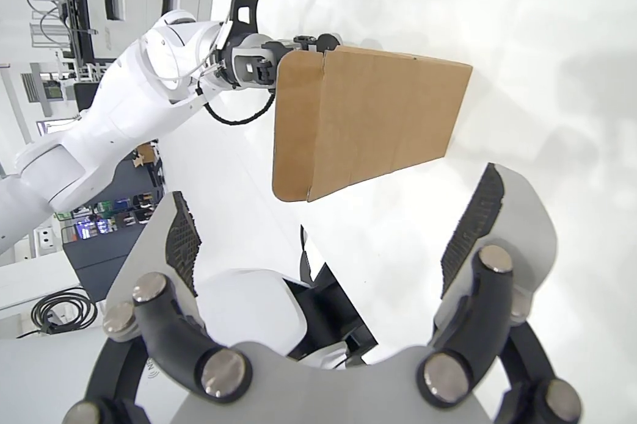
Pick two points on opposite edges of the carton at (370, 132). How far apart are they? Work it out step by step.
Physical span: about 8.0 cm
Endpoints: (368, 179), (376, 50)
Apparent span = sqrt((376 - 368)^2 + (179 - 50)^2) = 129 px
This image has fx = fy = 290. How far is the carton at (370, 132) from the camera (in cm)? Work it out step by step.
Distance = focal length * physical span / apparent span = 290 * 8.0 / 129 = 18.0 cm
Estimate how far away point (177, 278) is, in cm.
8.3
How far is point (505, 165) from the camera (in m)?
0.229
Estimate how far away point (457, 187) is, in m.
0.264
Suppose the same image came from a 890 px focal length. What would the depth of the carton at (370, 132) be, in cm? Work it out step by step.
Distance = focal length * physical span / apparent span = 890 * 8.0 / 129 = 55.2 cm
